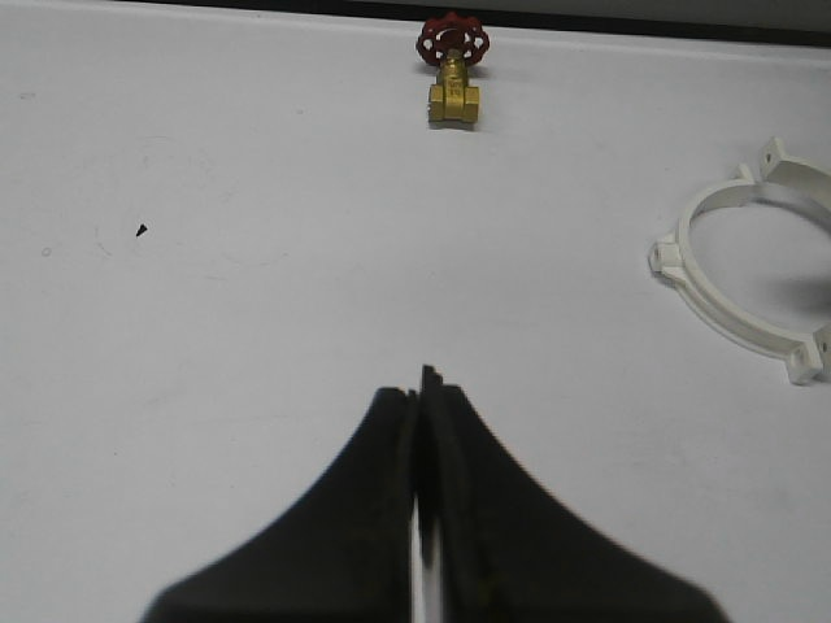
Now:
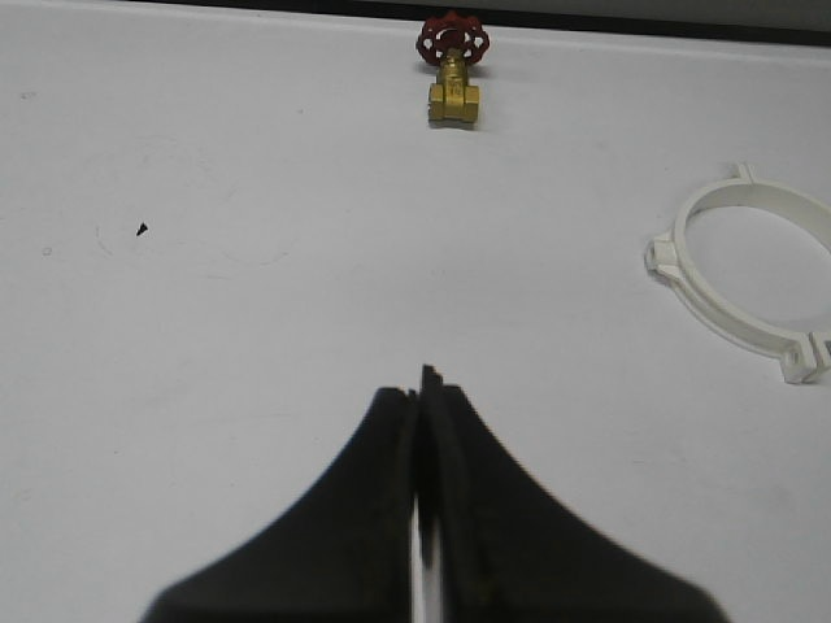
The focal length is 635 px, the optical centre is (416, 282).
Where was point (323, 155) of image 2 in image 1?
[323, 156]
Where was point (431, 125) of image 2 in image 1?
[431, 126]
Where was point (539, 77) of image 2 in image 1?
[540, 77]
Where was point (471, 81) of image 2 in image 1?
[472, 81]
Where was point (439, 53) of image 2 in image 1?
[439, 54]
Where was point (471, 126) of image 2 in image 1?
[472, 127]
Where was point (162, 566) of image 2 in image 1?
[162, 574]
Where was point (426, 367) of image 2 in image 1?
[426, 368]
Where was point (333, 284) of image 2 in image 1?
[333, 287]
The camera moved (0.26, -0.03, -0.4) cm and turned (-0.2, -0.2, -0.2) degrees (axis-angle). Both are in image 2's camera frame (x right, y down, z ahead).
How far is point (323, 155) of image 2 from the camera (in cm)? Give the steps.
Same point in image 1: (323, 156)
Lens distortion: small
With the camera's turn undone = (323, 156) rotated by (0.2, 0.2, 0.2) degrees = (326, 153)
Parallax in x = 326 − 323 = 3 px, too small to triangulate
Estimated depth ≈ 42.9 cm
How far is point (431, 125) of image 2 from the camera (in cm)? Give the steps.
Same point in image 1: (431, 126)
Lens distortion: small
With the camera's turn undone = (431, 126) rotated by (0.2, 0.2, 0.2) degrees = (434, 124)
Parallax in x = 434 − 431 = 3 px, too small to triangulate
Estimated depth ≈ 45.3 cm
